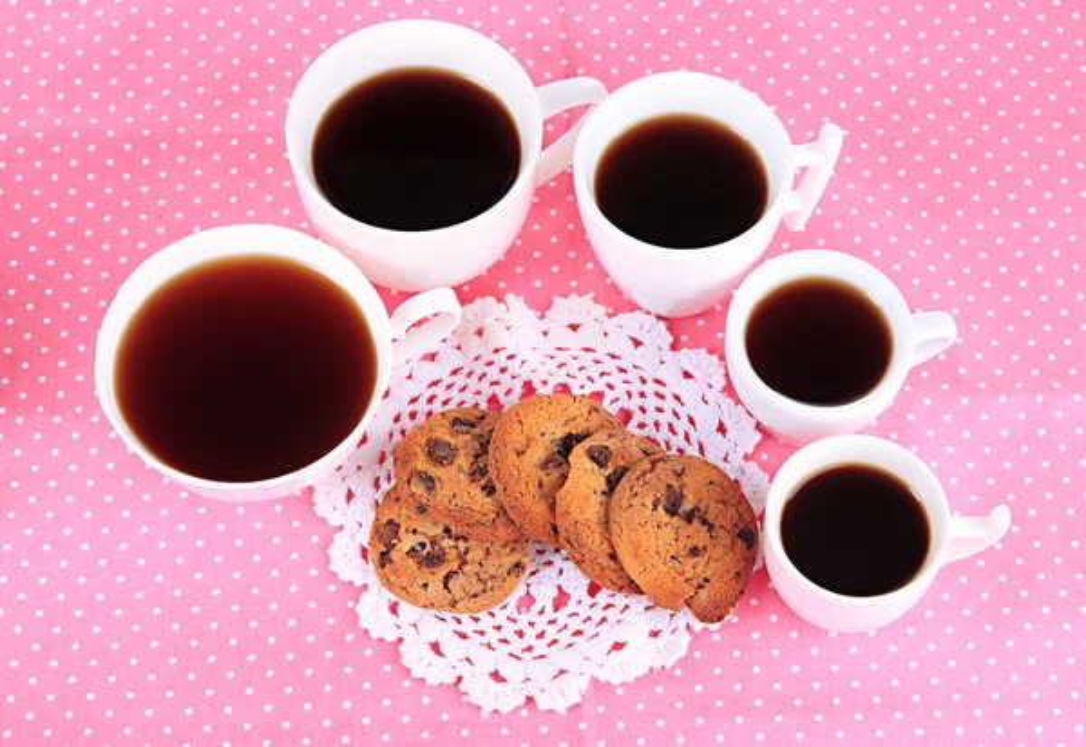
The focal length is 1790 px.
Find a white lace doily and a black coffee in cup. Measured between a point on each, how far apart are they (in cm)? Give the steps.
White lace doily: pixel (552, 590), depth ≈ 66.7 cm
Black coffee in cup: pixel (245, 369), depth ≈ 65.4 cm
Gap across the image ≈ 13.9 cm
Depth gap = 66.7 − 65.4 = 1.3 cm
Total distance = √(gap across the image² + depth gap²) = √(13.9² + 1.3²) = 14.0 cm
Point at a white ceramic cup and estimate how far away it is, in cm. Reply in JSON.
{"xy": [308, 255], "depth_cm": 65.2}
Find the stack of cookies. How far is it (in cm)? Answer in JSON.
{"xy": [558, 507], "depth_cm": 62.4}
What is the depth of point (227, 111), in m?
0.726
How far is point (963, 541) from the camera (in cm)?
63.0
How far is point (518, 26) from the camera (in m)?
0.738
